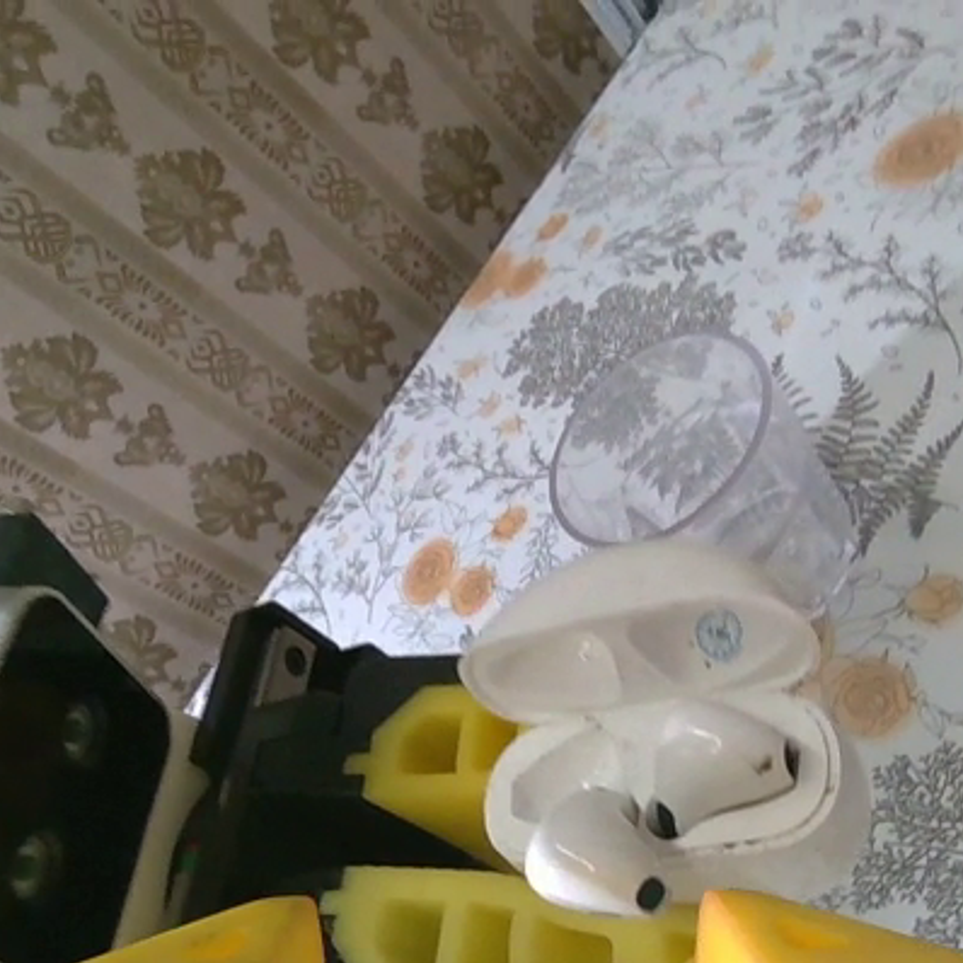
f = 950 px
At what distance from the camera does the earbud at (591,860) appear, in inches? Somewhere near 4.5 in.
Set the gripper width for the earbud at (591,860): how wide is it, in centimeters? Maybe 1.6 cm.
